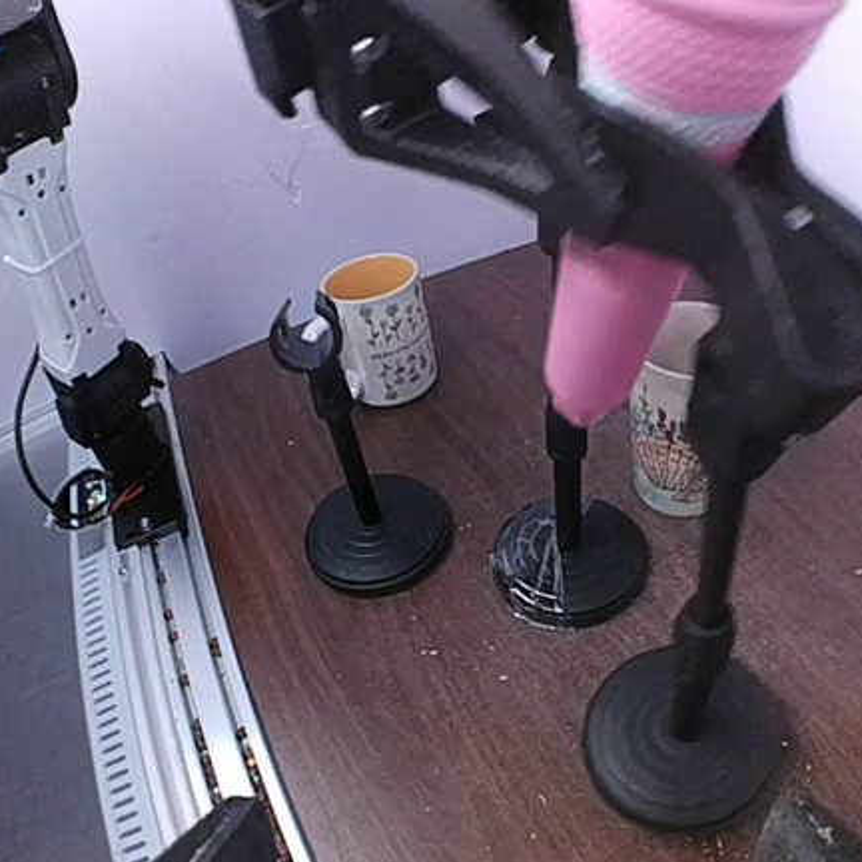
If a pan meant to centre the short stand located at <569, 563> went the right way but far too far, which edge of the view would the short stand located at <569, 563> drift toward, left or right?
Answer:
left
Suppose the image is cut down the middle and the two halves trade places. Would the pink microphone located at <699, 68> then sit in the left-hand half?
Answer:
yes
